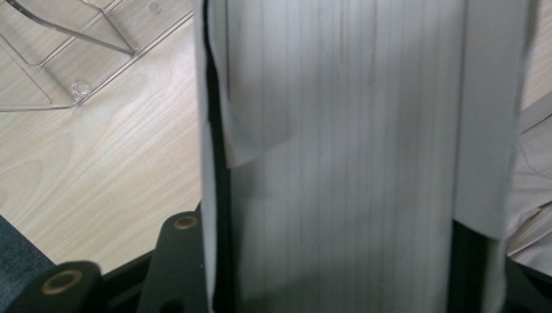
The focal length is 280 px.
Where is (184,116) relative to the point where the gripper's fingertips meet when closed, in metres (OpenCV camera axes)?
(-0.099, -0.046, 0.160)

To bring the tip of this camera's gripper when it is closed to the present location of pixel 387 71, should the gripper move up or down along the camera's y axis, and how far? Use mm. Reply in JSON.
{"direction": "up", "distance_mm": 25}

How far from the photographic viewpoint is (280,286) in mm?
63

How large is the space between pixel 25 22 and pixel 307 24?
31.0 centimetres

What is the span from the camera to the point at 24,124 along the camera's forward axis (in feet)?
0.87

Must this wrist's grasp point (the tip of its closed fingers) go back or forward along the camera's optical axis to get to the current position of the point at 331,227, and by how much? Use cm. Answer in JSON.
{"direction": "back", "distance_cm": 5.3}

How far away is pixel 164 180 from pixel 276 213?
0.829 feet

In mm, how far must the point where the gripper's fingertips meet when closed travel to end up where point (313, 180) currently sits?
54

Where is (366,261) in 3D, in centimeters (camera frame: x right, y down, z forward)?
(2.0, 2.3, 6.2)

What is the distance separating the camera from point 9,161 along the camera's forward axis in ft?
0.89

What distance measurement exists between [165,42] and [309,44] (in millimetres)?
244

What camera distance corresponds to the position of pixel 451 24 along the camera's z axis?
5.5cm

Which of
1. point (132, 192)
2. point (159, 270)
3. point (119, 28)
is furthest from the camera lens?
point (132, 192)

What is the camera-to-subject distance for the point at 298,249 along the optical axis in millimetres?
61

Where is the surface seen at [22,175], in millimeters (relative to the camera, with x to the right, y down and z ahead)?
(-250, 18, 276)

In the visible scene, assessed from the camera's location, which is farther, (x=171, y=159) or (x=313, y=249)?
(x=171, y=159)

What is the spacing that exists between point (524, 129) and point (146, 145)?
454 millimetres

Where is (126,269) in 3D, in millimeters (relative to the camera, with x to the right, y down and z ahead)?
(-35, 27, 66)

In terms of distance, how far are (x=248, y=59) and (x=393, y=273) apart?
0.06m

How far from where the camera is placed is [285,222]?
0.06 meters

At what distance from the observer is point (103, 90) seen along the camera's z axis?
26.4cm

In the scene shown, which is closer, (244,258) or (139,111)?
(244,258)

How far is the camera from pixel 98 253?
0.979 feet

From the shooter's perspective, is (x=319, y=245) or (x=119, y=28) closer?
(x=319, y=245)

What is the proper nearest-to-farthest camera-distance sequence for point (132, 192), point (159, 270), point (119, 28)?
point (159, 270)
point (119, 28)
point (132, 192)

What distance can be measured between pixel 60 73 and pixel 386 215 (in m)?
0.31

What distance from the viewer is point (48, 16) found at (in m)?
0.25
